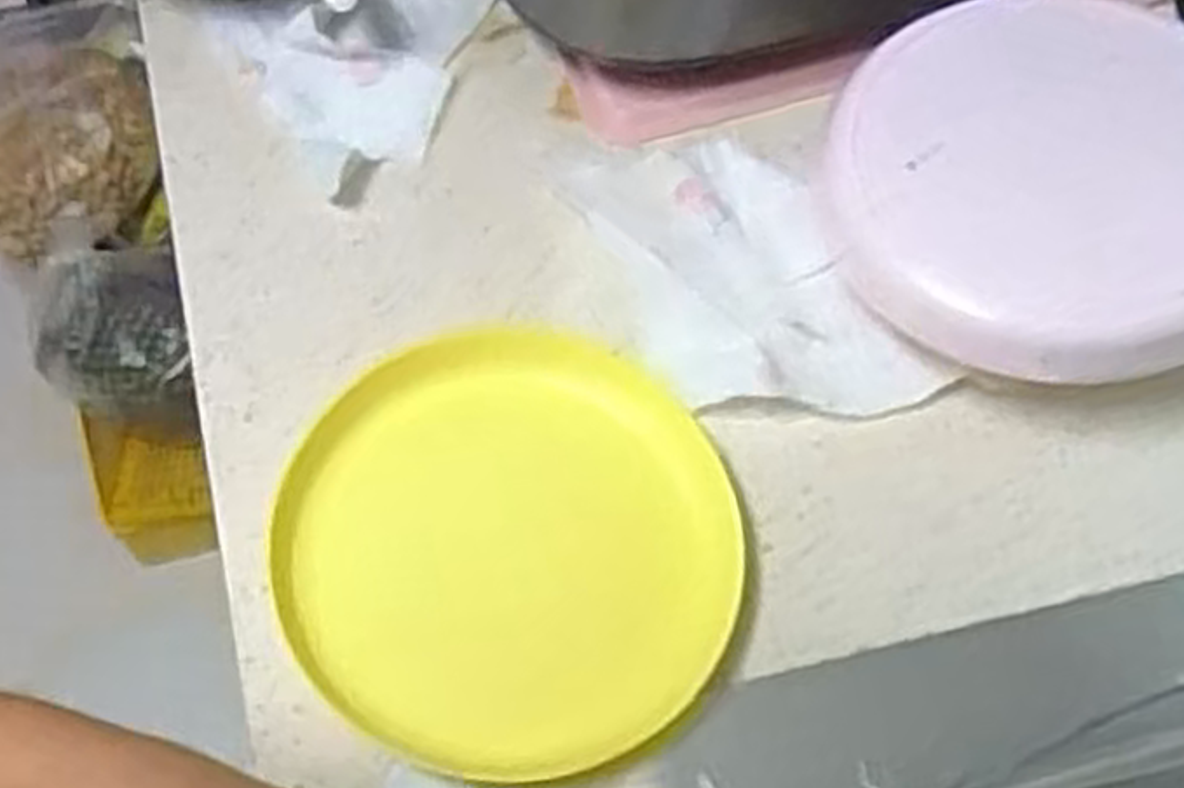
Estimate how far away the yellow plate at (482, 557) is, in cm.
55.2
